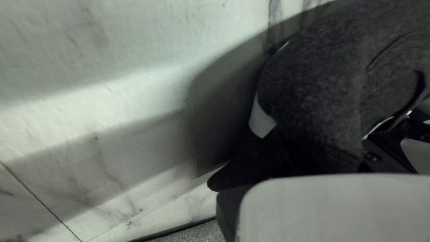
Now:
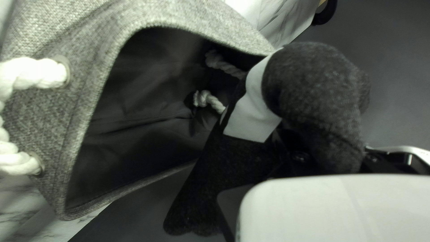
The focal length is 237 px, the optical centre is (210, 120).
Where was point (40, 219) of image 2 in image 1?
out of view
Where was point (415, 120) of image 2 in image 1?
out of view
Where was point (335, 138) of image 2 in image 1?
on the gripper
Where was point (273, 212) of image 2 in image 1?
on the gripper
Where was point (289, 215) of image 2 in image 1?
on the gripper
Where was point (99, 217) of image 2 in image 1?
out of view
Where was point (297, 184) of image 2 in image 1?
on the gripper
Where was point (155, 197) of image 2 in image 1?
out of view
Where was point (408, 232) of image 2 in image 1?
on the gripper
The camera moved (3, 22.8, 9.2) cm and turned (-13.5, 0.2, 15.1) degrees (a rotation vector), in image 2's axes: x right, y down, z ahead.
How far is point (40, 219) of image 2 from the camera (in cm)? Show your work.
In image 1: out of view, so can't triangulate
Estimated depth ≈ 36.6 cm
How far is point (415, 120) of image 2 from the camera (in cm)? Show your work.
In image 1: out of view, so can't triangulate
Estimated depth ≈ 61.1 cm
